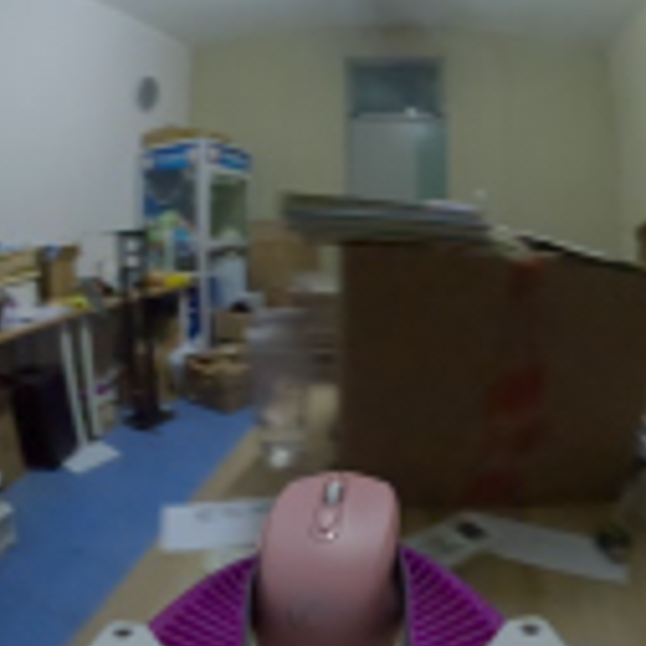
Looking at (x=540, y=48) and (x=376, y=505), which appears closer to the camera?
(x=376, y=505)

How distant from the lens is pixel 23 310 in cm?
199.6

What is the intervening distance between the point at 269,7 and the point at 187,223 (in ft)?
7.036

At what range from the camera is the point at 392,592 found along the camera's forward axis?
0.399 feet

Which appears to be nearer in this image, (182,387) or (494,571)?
(494,571)

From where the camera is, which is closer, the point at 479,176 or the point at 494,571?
the point at 494,571

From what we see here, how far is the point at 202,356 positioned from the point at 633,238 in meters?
3.506

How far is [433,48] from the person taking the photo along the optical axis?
3.458m

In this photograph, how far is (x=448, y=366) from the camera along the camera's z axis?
474 millimetres

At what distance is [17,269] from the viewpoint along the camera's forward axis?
1.978 meters

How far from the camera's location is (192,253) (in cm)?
337.8

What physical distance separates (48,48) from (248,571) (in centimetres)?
335.4

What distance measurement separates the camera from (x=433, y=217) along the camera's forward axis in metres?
0.517

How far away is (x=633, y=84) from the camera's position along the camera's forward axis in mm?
2629

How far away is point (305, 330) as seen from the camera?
0.618m

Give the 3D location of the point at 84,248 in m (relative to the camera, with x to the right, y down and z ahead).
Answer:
(-1.669, -0.574, 2.831)

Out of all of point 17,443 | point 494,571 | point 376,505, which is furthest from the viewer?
point 17,443

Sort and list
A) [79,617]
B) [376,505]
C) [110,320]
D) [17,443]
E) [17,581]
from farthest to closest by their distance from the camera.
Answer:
[110,320] → [17,443] → [17,581] → [79,617] → [376,505]

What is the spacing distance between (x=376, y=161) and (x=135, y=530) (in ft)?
11.038

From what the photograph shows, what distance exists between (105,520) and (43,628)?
65.0 centimetres

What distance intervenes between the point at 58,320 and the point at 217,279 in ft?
4.969

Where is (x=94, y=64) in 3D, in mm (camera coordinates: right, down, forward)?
(-1677, -2028, 2615)

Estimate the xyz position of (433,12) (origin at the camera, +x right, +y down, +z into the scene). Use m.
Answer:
(0.977, -2.853, 3.212)
